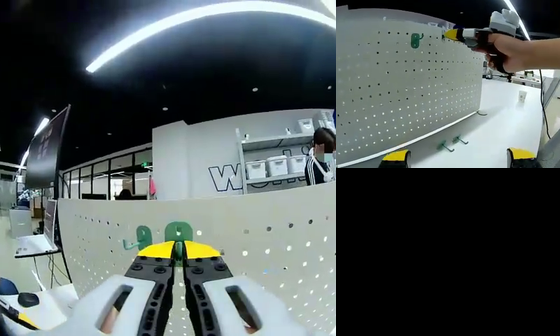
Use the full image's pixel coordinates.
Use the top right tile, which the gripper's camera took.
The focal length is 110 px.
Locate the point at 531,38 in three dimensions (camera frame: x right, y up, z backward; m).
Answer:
(3.986, 2.435, -4.093)

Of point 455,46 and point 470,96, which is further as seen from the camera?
point 470,96

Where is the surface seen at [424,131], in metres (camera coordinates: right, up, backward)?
(-0.085, -0.161, -0.356)

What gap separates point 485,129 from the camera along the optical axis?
414 millimetres

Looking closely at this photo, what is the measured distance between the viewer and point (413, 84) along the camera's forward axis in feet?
1.02

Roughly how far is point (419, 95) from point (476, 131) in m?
0.26

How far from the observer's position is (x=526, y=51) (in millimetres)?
172

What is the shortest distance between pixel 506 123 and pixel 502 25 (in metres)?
0.42

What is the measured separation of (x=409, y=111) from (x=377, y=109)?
0.329 ft

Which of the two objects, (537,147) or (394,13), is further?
(394,13)

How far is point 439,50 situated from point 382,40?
18.3cm

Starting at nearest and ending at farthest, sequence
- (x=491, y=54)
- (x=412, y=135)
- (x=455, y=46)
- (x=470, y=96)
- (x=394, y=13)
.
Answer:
1. (x=491, y=54)
2. (x=412, y=135)
3. (x=455, y=46)
4. (x=470, y=96)
5. (x=394, y=13)

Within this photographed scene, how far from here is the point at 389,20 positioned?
230 millimetres

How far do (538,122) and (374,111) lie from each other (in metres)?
0.69

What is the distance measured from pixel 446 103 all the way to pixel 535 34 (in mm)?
5637

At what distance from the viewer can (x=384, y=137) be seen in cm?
25.7

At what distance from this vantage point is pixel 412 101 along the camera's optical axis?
1.043 feet

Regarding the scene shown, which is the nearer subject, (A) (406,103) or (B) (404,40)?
(B) (404,40)

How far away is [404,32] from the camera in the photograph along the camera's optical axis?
267 millimetres

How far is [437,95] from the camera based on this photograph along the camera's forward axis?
1.248 feet

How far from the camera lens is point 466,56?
457mm

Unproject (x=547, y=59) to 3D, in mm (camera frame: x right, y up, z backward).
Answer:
(183, 55, -146)

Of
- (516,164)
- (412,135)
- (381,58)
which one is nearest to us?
(516,164)
